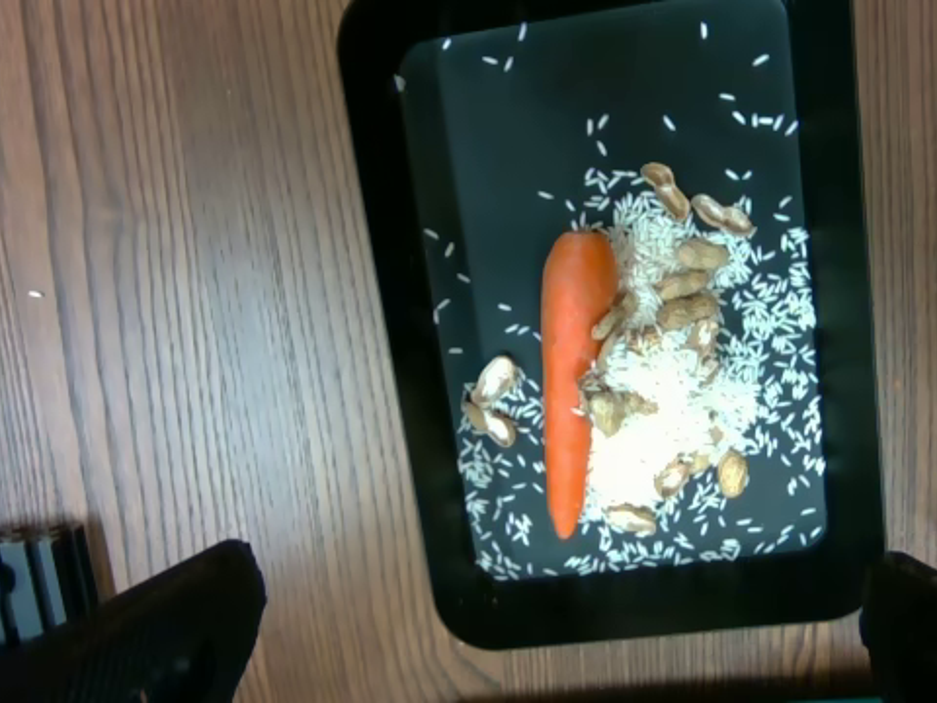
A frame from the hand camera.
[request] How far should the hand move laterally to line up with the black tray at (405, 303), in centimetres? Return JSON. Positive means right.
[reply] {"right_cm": -7}
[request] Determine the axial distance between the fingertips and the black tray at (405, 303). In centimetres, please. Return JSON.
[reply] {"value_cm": 19}
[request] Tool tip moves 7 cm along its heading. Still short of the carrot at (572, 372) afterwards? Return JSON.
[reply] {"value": true}
